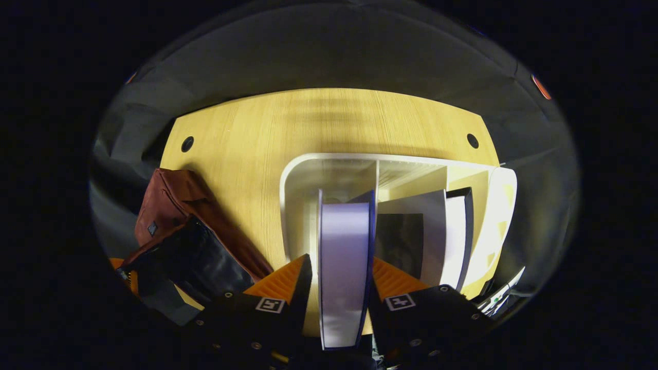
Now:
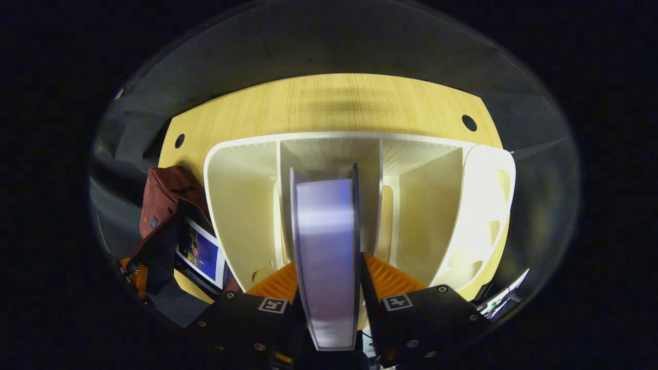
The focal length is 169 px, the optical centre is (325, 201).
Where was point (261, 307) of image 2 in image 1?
on the gripper
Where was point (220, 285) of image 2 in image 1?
hidden
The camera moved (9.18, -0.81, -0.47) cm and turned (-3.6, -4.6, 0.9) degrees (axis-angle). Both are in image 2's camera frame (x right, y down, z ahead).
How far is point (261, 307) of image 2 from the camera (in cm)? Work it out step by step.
In image 1: it moves with the camera, so can't triangulate
Depth ≈ 6.3 cm
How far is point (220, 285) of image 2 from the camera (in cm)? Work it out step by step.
In image 1: hidden, so can't triangulate
Depth ≈ 29.5 cm
